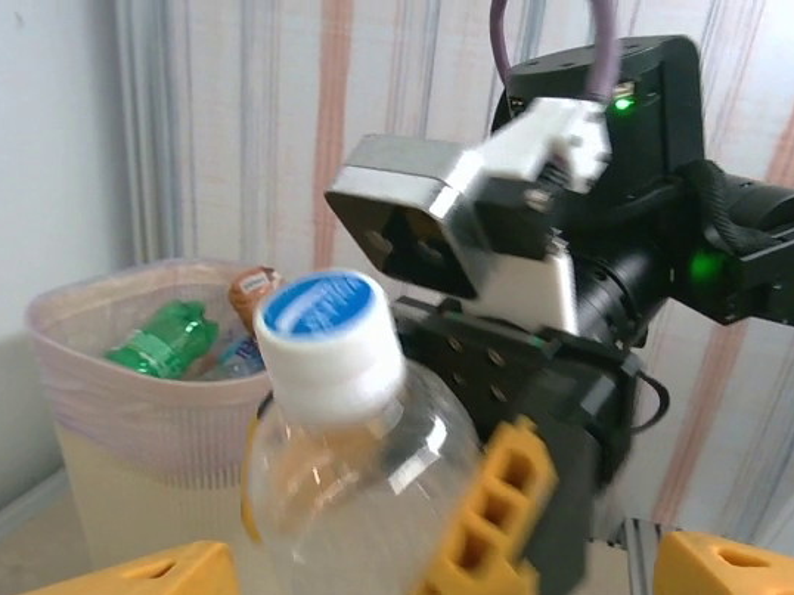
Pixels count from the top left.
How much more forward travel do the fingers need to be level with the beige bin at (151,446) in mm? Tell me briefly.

Approx. 280 mm.

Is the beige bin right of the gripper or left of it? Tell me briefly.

Left, I think.

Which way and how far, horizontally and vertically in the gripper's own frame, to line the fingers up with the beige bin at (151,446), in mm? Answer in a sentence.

The gripper should go 214 mm to the left and 179 mm down.

